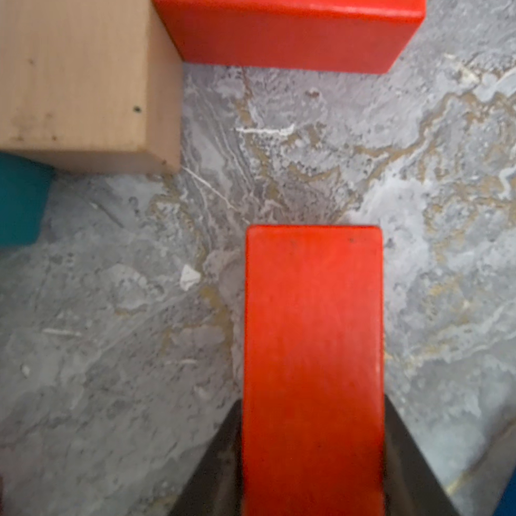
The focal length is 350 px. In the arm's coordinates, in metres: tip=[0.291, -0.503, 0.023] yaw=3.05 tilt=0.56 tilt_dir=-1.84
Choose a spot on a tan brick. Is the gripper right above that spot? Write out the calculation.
Tan brick: at (75, 27)
Where the gripper would land: (310, 407)
Gap right in the image ≈ -0.050 m
Gap up in the image ≈ 0.082 m
Image right, in the arm's axes = (cos(yaw), sin(yaw)) = (cos(3.05), sin(3.05)) = (-0.996, 0.091)
Image up, in the arm's axes = (-sin(yaw), cos(yaw)) = (-0.091, -0.996)
Move = gap right * image right + gap up * image up = -0.050 * (-0.996, 0.091) + 0.082 * (-0.091, -0.996) = (0.042, -0.086) m
Target = tip + move = (0.291, -0.503) + (0.042, -0.086) = (0.333, -0.589) m
Length of the move = sqrt(0.042^2 + (-0.086)^2) = 0.096 m
Lined up (within 0.02 m)? 0.096 >= 0.02, so no
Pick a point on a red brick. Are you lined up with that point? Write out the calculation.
Red brick: at (313, 316)
Where the gripper would land: (310, 407)
Gap right in the image ≈ -0.001 m
Gap up in the image ≈ 0.026 m
Image right, in the arm's axes = (cos(yaw), sin(yaw)) = (cos(3.05), sin(3.05)) = (-0.996, 0.091)
Image up, in the arm's axes = (-sin(yaw), cos(yaw)) = (-0.091, -0.996)
Move = gap right * image right + gap up * image up = -0.001 * (-0.996, 0.091) + 0.026 * (-0.091, -0.996) = (-0.001, -0.026) m
Target = tip + move = (0.291, -0.503) + (-0.001, -0.026) = (0.290, -0.529) m
Length of the move = sqrt((-0.001)^2 + (-0.026)^2) = 0.026 m
Lined up (within 0.02 m)? 0.026 >= 0.02, so no
